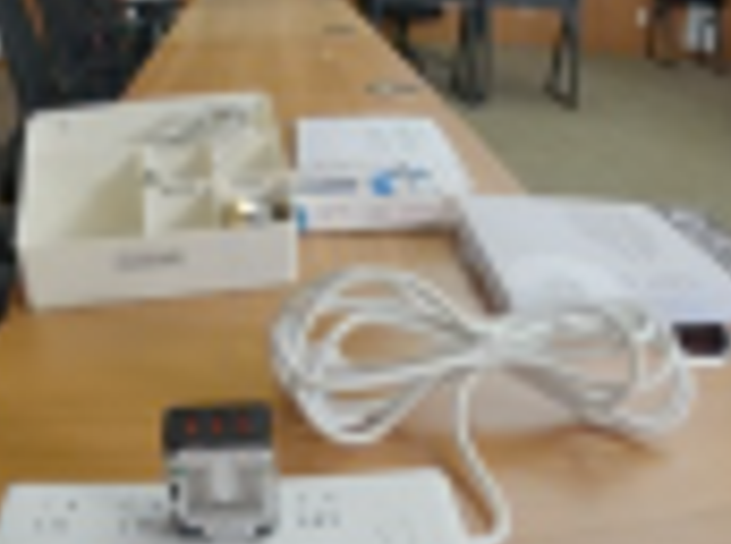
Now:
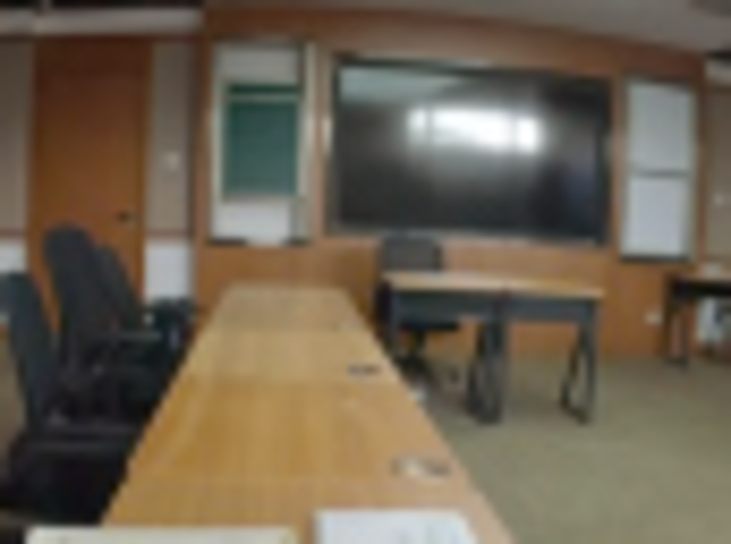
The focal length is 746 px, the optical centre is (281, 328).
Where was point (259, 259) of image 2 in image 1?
out of view
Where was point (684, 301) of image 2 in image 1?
[669, 5]
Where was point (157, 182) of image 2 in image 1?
out of view
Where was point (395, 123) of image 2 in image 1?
out of view
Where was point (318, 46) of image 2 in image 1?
out of view
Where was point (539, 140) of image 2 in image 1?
out of view
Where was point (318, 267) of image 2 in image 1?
out of view
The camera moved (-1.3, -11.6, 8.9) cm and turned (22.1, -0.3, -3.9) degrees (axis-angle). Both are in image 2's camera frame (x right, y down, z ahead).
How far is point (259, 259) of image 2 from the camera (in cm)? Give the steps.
Same point in image 1: out of view, so can't triangulate
Depth by eye ≈ 552.5 cm
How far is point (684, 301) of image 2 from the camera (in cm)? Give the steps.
Same point in image 1: (669, 5)
Lens distortion: too large to triangulate
Depth by eye ≈ 552.3 cm
